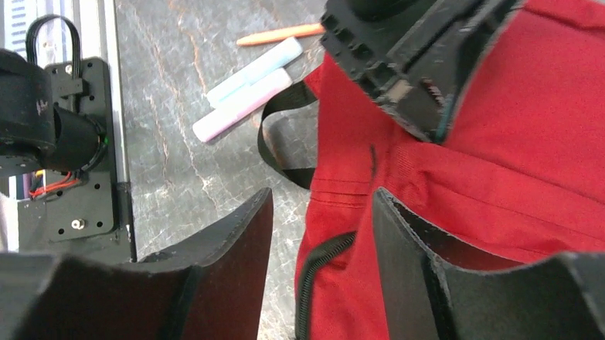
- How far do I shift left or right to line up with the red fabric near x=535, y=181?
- Right by 15.1 cm.
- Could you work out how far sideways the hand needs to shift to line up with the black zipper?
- Right by 0.3 cm.
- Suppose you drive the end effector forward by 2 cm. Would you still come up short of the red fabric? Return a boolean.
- True
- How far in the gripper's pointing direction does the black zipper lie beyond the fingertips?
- 1.0 cm.
